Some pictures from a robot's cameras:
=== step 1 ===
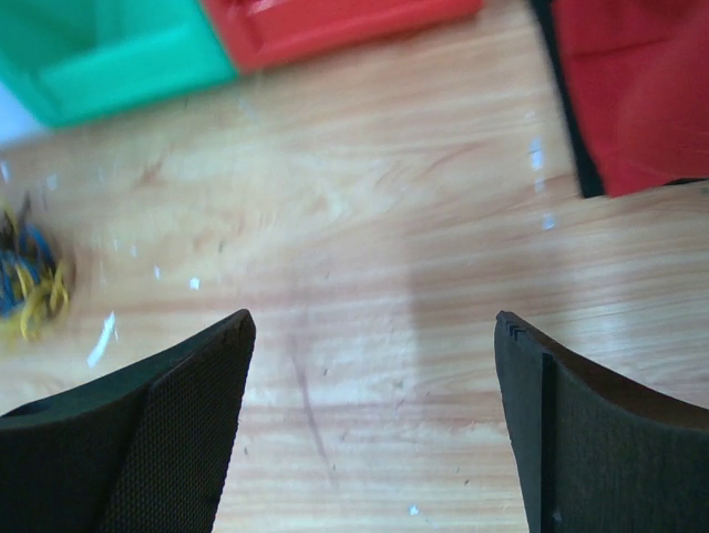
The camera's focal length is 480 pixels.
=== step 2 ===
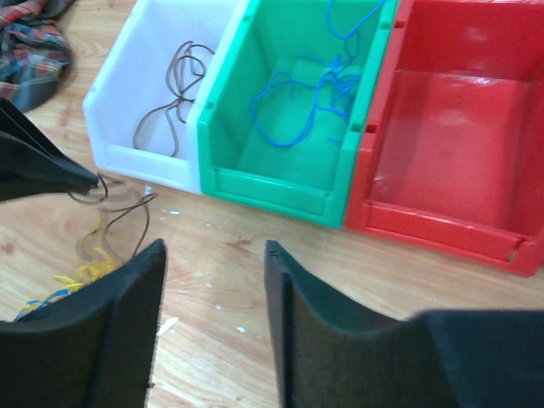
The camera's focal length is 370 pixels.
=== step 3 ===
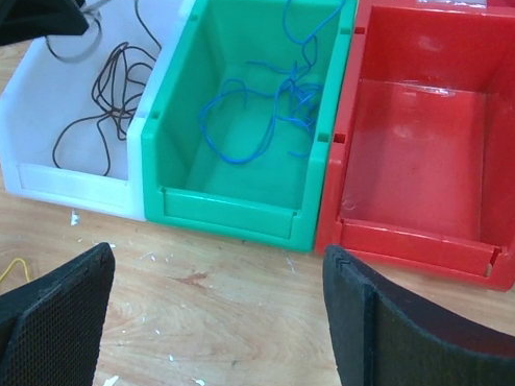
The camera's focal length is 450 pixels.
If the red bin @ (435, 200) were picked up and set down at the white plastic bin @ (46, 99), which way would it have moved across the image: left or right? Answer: left
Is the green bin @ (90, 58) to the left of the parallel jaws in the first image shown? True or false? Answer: true
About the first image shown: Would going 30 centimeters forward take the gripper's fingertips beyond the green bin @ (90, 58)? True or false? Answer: true
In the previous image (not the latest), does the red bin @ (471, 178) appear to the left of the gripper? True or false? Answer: false
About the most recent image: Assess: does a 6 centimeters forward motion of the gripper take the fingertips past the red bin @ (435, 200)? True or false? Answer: false
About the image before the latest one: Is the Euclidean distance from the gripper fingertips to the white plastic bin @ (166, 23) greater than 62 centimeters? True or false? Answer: false
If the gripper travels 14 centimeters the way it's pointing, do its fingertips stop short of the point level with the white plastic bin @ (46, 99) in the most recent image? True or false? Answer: true
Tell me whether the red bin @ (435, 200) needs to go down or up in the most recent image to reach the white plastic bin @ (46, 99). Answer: up
